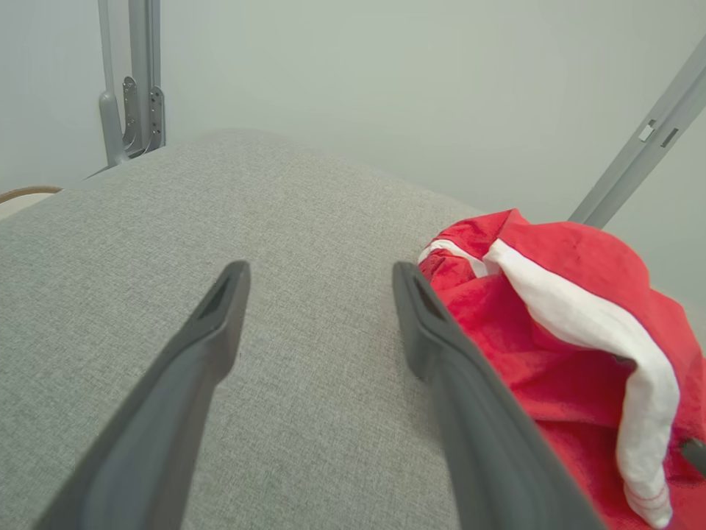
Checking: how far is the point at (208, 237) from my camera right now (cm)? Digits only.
26.1
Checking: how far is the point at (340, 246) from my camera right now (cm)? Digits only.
29.7
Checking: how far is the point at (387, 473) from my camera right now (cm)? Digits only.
18.3
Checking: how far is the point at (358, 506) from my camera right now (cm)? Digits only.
16.9
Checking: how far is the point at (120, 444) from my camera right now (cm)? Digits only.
5.6
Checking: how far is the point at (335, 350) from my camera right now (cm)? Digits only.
22.2
